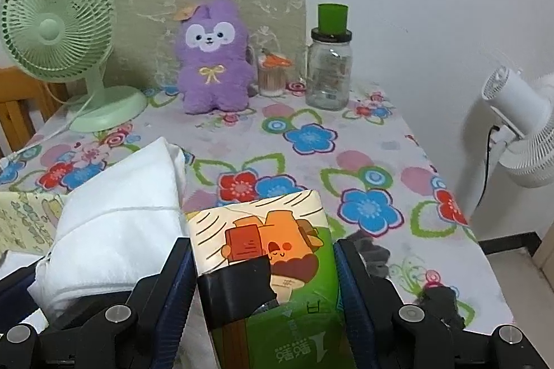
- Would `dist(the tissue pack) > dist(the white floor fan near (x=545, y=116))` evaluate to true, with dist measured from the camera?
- no
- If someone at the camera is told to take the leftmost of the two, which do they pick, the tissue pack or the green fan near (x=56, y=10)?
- the green fan
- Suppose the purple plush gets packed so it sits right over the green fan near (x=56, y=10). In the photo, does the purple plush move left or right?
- left
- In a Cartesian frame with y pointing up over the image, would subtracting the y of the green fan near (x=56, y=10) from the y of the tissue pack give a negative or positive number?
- negative
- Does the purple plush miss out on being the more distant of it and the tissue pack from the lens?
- no
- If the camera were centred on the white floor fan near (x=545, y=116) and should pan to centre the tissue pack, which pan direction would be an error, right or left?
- right
